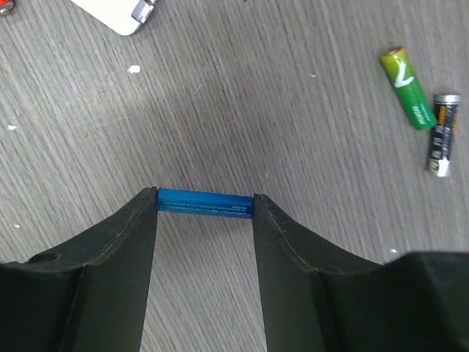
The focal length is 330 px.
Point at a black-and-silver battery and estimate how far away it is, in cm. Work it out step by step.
Position in the image: (446, 103)
Opposite edges: (439, 177), (447, 94)
Apparent size = sqrt((447 - 439)^2 + (177 - 94)^2) = 83 px
Real size: about 4.2 cm
Depth = focal length * real size / apparent size = 330 * 4.2 / 83 = 16.7 cm
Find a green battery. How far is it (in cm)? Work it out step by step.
Position in the image: (399, 70)
Opposite edges: (389, 49), (426, 129)
Apparent size = sqrt((426 - 389)^2 + (129 - 49)^2) = 88 px
Real size: about 4.3 cm
Depth = focal length * real size / apparent size = 330 * 4.3 / 88 = 16.1 cm
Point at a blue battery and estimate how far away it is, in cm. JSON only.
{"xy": [178, 200], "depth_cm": 14.3}
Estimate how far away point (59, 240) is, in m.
0.165
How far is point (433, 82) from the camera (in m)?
0.163
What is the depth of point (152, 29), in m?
0.144
